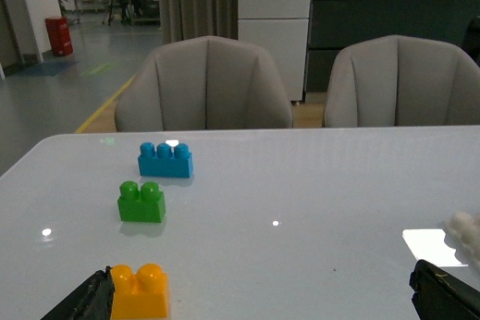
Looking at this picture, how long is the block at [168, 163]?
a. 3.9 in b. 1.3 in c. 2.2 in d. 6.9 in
a.
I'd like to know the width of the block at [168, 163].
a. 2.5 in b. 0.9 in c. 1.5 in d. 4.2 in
a.
